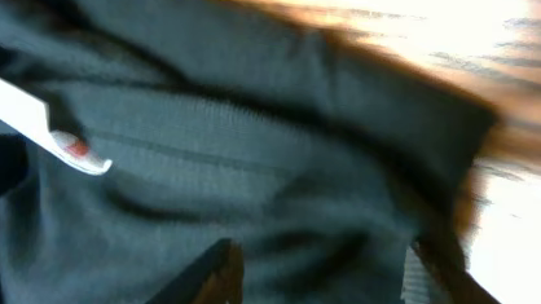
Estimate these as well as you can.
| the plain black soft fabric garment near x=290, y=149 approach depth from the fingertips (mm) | 32 |
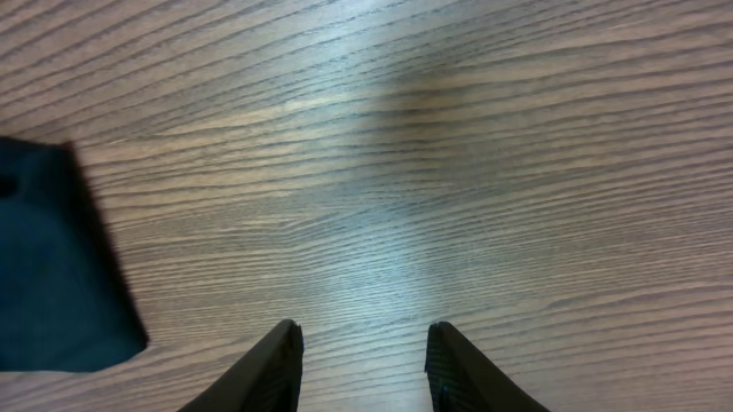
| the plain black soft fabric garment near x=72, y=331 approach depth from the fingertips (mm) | 144 |
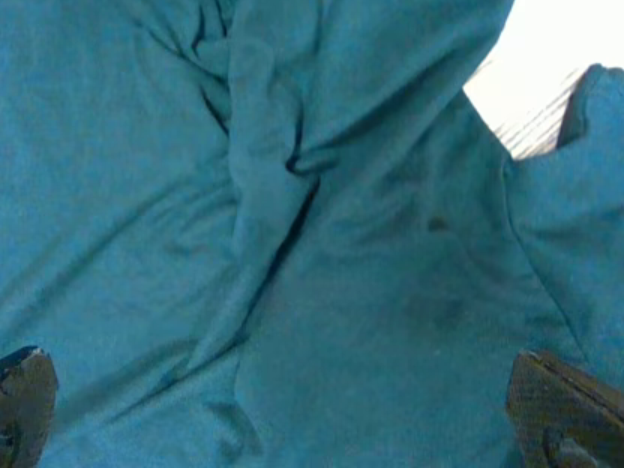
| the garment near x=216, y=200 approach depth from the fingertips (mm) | 183 |
